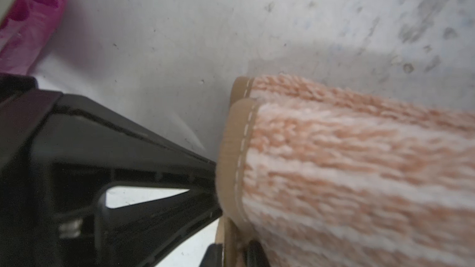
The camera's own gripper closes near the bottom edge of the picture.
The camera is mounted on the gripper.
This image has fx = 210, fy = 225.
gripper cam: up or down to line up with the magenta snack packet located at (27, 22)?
Up

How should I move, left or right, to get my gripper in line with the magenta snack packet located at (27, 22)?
Left

